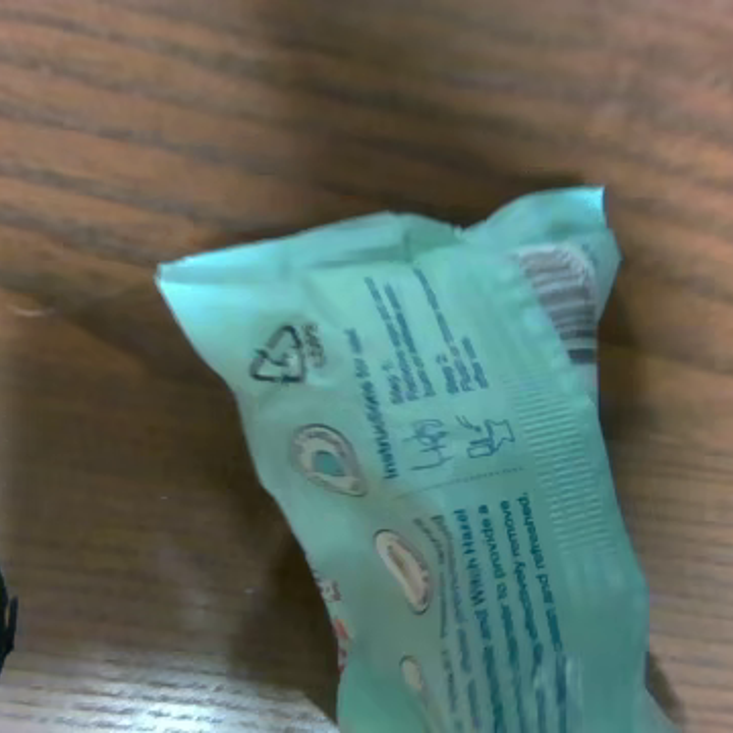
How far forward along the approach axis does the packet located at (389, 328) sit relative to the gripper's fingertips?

Around 0.020 m to go.

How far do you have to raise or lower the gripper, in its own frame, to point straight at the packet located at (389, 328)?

Shift 0.034 m up.

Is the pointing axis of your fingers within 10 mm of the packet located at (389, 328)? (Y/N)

N

